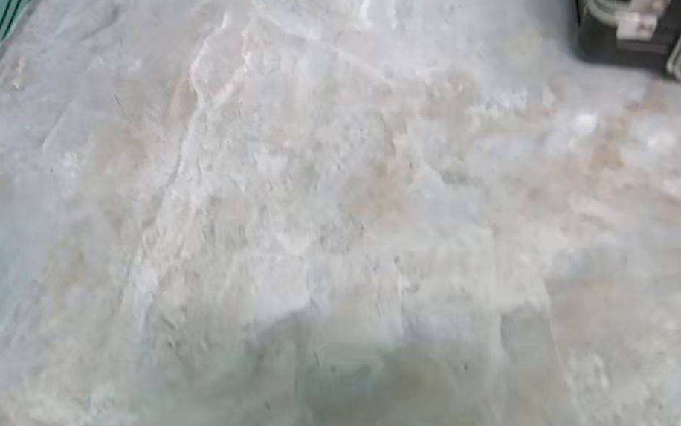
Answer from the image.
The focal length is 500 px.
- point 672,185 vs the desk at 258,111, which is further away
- I'd go with the desk at 258,111.
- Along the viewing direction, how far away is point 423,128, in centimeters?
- I'd say 23.3 centimeters.
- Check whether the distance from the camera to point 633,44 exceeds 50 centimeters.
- no
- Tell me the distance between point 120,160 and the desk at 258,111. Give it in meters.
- About 0.068 meters.
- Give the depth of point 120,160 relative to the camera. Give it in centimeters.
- I'd say 23.6 centimeters.
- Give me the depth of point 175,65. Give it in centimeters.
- Somewhere near 26.8 centimeters.
